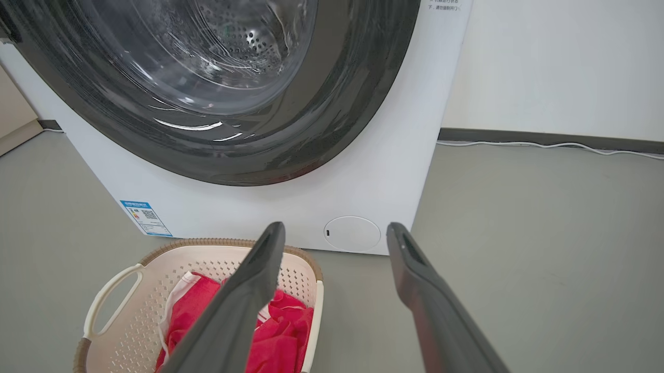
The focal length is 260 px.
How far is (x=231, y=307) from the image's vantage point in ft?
0.238

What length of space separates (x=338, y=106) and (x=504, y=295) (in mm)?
393

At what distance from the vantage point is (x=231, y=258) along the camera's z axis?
1.331 feet

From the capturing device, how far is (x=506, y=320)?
1.270 ft

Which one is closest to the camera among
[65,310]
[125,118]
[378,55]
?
[378,55]

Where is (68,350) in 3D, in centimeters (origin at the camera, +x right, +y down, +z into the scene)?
(-43.2, 23.2, 41.1)

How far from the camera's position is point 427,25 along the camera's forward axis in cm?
23.8

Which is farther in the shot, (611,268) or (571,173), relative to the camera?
(571,173)

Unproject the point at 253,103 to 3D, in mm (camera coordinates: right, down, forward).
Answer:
(-92, -127, 307)

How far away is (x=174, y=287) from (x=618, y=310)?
2.251ft

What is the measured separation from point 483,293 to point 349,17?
43.1 cm

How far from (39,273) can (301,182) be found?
0.617 m

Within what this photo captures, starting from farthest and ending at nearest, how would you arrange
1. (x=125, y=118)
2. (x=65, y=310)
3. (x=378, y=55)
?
(x=65, y=310)
(x=125, y=118)
(x=378, y=55)

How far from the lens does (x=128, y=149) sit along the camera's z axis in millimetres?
356

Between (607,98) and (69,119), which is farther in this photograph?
(607,98)

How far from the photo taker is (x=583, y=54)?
0.581m

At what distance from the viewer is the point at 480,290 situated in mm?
425

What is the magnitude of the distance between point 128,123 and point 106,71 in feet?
0.209

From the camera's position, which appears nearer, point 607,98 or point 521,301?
point 521,301

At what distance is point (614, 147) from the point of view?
70.8cm

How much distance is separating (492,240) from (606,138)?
0.569 metres

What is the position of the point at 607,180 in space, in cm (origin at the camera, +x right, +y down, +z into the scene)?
(65.8, -7.3, 59.4)

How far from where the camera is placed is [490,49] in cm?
60.3
